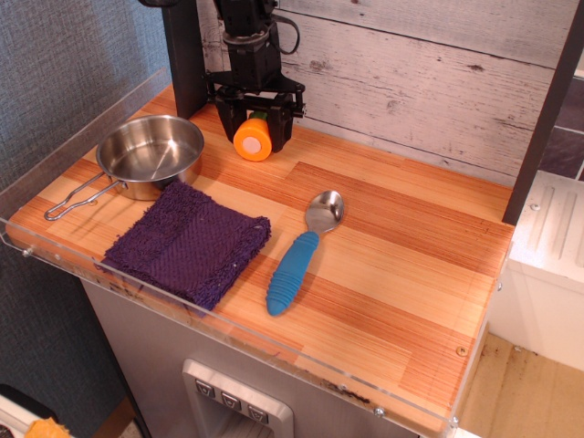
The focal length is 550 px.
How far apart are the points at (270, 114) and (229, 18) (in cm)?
9.0
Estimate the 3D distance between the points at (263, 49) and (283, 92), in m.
0.040
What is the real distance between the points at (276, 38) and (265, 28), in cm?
2.3
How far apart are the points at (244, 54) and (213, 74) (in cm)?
5.5
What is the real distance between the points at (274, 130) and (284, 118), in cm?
1.6
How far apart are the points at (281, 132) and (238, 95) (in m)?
0.056
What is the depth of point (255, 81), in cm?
49.0
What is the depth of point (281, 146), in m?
0.526
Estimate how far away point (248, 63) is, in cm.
48.1
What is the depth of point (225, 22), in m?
0.460
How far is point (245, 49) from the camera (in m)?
0.473
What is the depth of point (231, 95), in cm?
52.4
